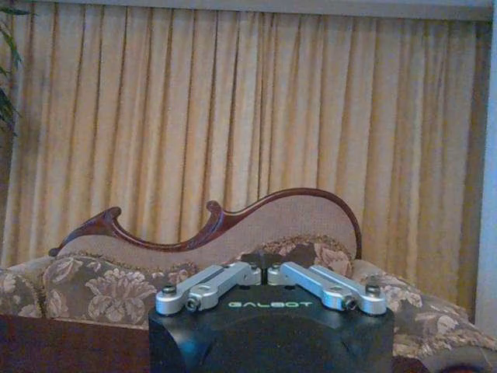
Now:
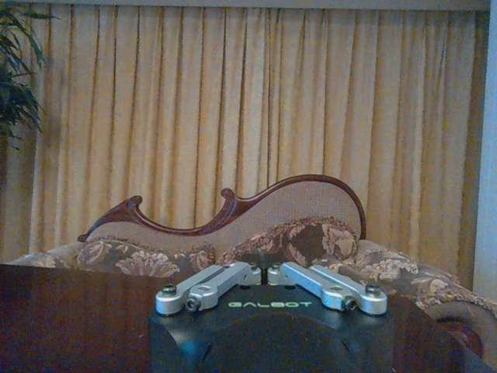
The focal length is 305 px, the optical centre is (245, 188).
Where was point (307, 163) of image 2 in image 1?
[300, 175]
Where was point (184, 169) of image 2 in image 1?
[170, 179]
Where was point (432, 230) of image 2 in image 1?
[430, 248]
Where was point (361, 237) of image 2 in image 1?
[356, 257]
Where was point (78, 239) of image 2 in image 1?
[50, 253]
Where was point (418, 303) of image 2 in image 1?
[424, 347]
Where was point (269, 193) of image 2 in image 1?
[259, 207]
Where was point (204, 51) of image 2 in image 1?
[194, 55]
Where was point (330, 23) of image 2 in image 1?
[326, 30]
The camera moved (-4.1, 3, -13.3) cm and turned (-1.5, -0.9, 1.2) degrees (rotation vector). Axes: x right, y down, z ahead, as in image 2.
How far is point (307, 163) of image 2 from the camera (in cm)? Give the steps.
Match in image 1: (300, 175)
Lens distortion: small
Without the rotation = (300, 175) rotated by (1.5, 0.9, -1.2) degrees = (305, 166)
Parallax in y = 166 - 163 = 3 px, too small to triangulate
Estimated depth: about 232.2 cm
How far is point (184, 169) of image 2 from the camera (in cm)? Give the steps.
Match in image 1: (170, 179)
Lens distortion: small
Without the rotation = (170, 179) rotated by (1.5, 0.9, -1.2) degrees = (175, 173)
Parallax in x = 175 - 184 = -9 px, too small to triangulate
Estimated depth: about 234.6 cm
